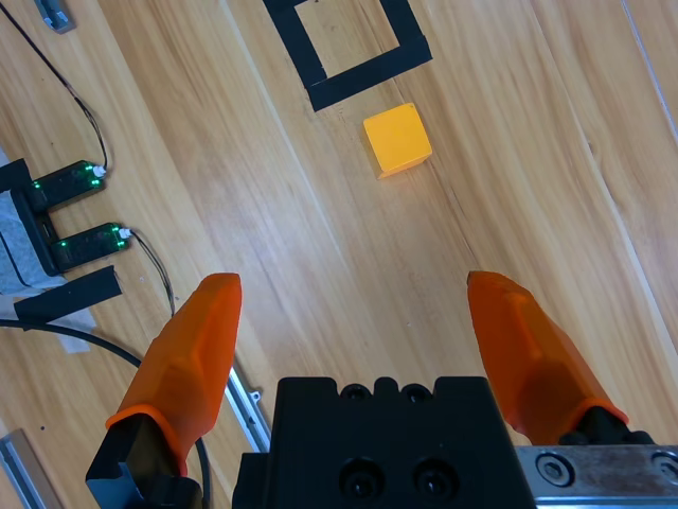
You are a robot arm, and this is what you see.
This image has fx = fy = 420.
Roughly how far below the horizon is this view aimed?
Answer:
~88°.
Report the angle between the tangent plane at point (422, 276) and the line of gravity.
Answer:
~90°.
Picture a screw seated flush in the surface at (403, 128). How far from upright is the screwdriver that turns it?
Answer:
~1°.
